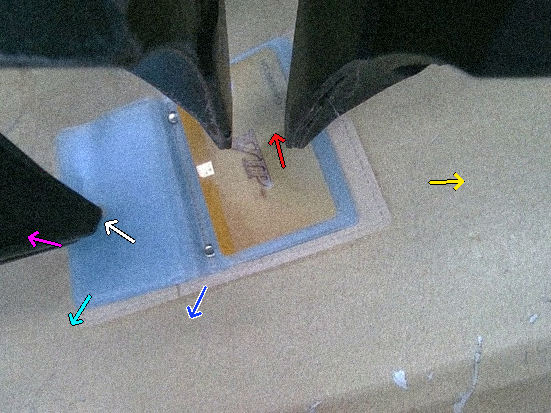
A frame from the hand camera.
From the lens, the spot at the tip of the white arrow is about 0.175 m away.
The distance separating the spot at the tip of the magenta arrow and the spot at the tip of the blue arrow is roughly 0.080 m.
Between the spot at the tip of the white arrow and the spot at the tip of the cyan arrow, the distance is 0.060 m.
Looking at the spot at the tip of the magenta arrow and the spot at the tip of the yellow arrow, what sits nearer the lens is the spot at the tip of the magenta arrow.
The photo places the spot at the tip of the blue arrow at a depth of 0.173 m.
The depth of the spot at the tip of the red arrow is 0.168 m.
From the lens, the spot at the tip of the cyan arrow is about 0.186 m away.
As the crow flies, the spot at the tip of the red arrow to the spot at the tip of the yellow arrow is 0.080 m.
